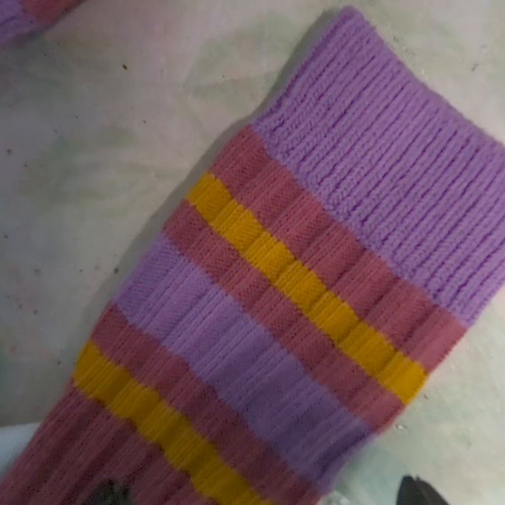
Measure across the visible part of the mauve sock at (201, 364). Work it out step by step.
Actual size ≈ 7.3 cm
Edge pixels: (114, 294), (337, 473)
Size in pixels = sqrt((337 - 114)^2 + (473 - 294)^2) = 286 px
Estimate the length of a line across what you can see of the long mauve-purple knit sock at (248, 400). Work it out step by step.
Actual size ≈ 7.2 cm
Edge pixels: (116, 294), (338, 473)
Size in pixels = sqrt((338 - 116)^2 + (473 - 294)^2) = 285 px
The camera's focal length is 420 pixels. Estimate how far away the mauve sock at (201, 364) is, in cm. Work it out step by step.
Distance from the camera = focal length * actual size / size in pixels = 420 * 7.3 / 286 = 10.7 cm
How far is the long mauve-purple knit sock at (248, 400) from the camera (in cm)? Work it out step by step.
Distance from the camera = focal length * actual size / size in pixels = 420 * 7.2 / 285 = 10.6 cm
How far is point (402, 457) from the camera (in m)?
0.116
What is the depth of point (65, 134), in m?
0.120
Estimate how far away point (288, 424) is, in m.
0.109
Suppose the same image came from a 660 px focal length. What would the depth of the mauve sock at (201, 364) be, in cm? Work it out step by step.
Distance from the camera = focal length * actual size / size in pixels = 660 * 7.3 / 286 = 16.8 cm
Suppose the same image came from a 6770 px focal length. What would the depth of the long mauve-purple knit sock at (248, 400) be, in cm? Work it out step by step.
Distance from the camera = focal length * actual size / size in pixels = 6770 * 7.2 / 285 = 171.0 cm
